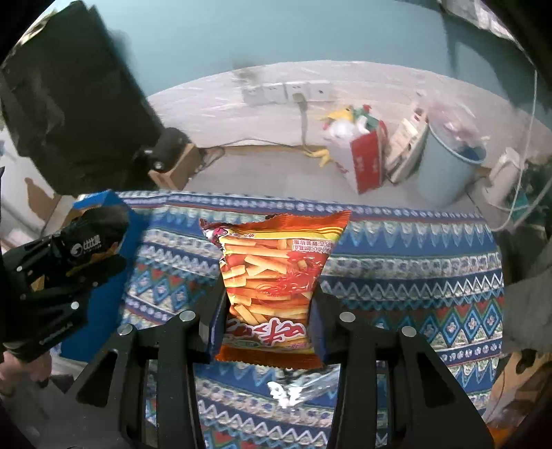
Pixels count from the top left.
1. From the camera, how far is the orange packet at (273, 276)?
9.1 cm.
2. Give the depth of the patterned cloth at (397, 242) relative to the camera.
24.8 cm.
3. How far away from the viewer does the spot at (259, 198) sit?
32.9 cm.
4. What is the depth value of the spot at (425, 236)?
23.6 cm.
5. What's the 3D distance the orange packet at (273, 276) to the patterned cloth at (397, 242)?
23.3 cm.
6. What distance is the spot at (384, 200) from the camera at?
69.5 cm.
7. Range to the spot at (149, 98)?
78.5 cm.
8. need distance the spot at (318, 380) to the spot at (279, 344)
16.1 cm.
